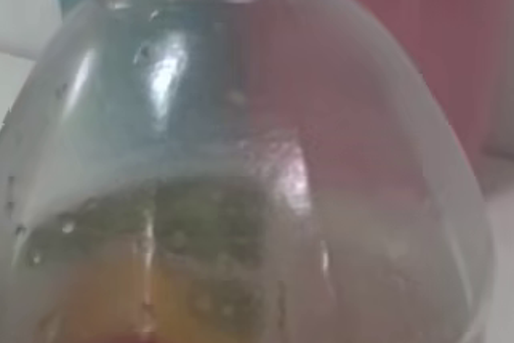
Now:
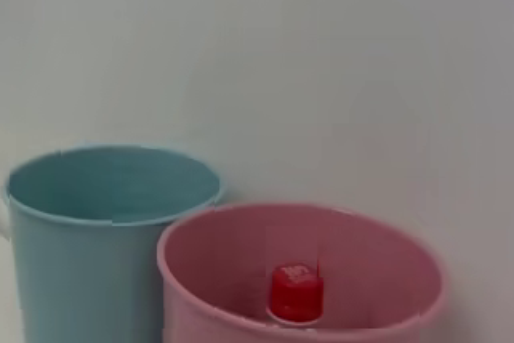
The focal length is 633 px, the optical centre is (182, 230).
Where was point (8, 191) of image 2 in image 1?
out of view
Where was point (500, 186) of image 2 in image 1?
out of view
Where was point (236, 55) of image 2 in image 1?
out of view
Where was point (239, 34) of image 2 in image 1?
out of view
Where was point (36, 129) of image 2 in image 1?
out of view
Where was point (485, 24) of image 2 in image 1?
out of view
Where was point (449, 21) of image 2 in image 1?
out of view
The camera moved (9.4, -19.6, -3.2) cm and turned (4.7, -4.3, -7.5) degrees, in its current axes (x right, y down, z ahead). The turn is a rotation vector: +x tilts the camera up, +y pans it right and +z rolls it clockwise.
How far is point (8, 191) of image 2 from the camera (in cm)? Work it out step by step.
In image 1: out of view, so can't triangulate
Depth by eye ≈ 44.4 cm
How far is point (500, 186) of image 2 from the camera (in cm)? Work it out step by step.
In image 1: out of view, so can't triangulate
Depth by eye ≈ 36.3 cm
